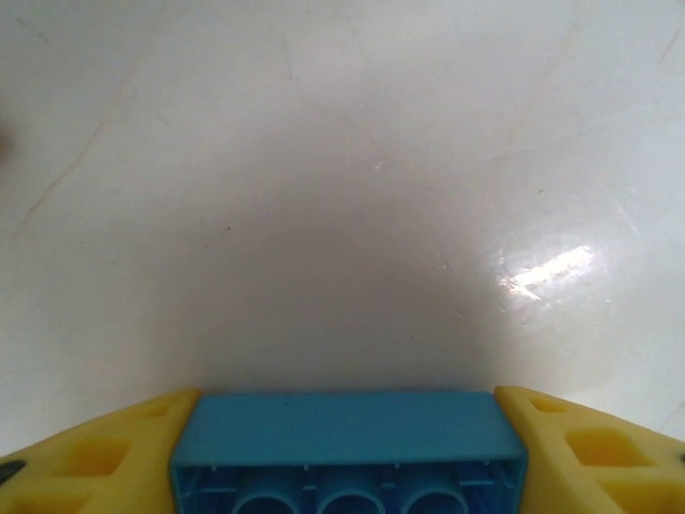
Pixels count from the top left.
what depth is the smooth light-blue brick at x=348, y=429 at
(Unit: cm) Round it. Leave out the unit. 8
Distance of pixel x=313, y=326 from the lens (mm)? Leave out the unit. 92
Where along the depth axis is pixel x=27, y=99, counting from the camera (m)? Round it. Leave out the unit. 0.08
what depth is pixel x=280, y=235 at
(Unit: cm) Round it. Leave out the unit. 9
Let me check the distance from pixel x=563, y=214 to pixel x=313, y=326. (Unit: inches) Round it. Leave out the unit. 2
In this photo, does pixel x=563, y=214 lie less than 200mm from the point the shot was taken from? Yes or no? Yes
